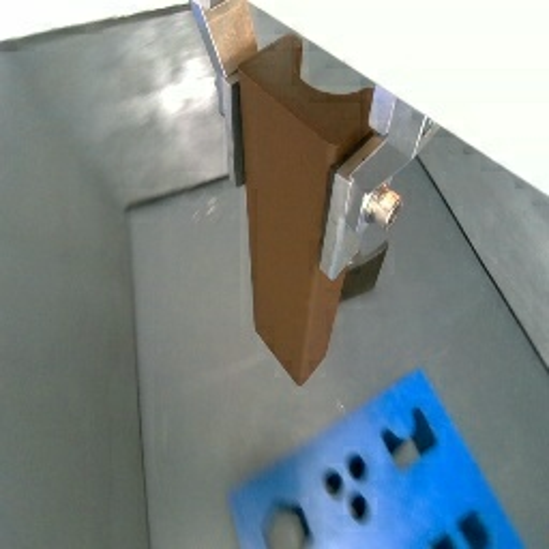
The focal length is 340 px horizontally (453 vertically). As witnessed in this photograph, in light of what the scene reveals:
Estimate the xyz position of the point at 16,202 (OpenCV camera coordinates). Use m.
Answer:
(-0.290, -0.064, 0.382)

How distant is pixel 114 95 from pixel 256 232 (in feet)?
1.465

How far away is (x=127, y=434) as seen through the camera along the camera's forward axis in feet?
1.202

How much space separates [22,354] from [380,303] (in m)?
0.418

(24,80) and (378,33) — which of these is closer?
(378,33)

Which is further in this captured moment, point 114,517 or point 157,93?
point 157,93

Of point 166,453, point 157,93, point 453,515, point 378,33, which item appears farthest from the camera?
point 157,93

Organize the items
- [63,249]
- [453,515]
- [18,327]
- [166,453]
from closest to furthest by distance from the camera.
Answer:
[453,515]
[18,327]
[166,453]
[63,249]

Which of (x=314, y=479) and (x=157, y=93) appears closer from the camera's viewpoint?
(x=314, y=479)

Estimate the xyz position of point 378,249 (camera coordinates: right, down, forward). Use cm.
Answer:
(13.7, -2.5, 41.8)

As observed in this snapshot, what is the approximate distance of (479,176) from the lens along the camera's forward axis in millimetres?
510

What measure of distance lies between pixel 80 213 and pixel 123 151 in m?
0.111

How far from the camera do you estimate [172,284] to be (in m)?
0.476

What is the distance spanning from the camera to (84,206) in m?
0.460

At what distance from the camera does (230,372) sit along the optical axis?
16.52 inches

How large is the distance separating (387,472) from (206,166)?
16.46 inches

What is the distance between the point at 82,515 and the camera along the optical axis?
0.301 meters

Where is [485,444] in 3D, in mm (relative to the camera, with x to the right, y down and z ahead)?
(249, 145, 380)

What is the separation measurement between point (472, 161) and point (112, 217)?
55.6 cm

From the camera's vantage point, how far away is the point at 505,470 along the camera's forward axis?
369mm

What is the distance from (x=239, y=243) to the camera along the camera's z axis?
19.98 inches

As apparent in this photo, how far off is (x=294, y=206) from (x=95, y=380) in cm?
31.9

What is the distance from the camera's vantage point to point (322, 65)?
1.889ft
